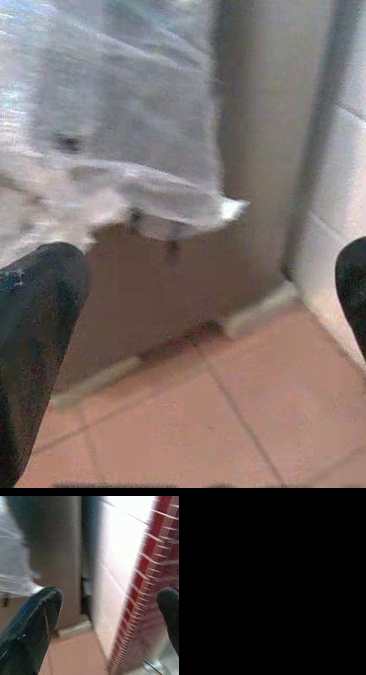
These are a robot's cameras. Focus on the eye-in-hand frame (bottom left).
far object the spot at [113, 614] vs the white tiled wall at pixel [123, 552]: the spot at [113, 614]
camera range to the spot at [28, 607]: 7.0cm
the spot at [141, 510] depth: 32.7cm
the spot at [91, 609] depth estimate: 86.5cm
